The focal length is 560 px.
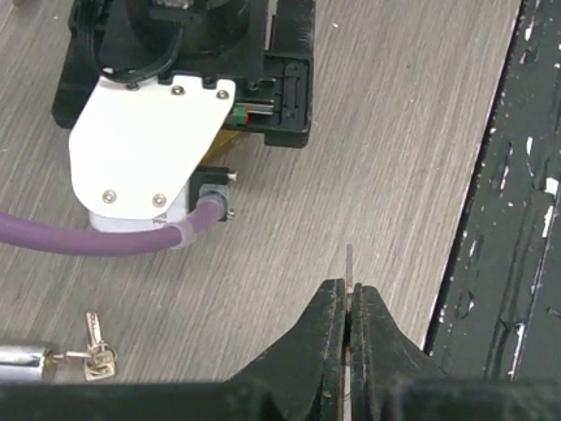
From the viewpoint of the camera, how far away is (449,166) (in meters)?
0.389

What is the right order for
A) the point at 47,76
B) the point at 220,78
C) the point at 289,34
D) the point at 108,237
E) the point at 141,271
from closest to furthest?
the point at 108,237 → the point at 220,78 → the point at 289,34 → the point at 141,271 → the point at 47,76

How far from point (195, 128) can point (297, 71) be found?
0.233ft

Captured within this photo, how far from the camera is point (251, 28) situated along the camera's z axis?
0.920ft

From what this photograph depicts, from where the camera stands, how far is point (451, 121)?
1.302ft

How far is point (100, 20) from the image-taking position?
0.298m

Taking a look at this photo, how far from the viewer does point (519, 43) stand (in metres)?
0.414

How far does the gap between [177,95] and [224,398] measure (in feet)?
0.778

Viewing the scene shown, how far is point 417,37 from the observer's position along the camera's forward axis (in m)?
0.411

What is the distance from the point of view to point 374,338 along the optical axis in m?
0.099

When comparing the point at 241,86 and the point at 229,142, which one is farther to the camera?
the point at 229,142

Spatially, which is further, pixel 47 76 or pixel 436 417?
pixel 47 76

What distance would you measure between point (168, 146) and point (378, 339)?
170mm

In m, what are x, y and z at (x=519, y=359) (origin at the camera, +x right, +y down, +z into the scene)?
(0.160, 0.100, 0.357)

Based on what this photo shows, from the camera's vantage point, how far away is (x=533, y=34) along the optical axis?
16.38 inches

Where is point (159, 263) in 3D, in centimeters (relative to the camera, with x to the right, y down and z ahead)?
(-7.5, 3.4, 36.7)

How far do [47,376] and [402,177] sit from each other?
0.253 metres

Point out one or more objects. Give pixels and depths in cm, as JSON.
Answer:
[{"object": "thin key", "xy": [349, 258], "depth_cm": 36.8}]
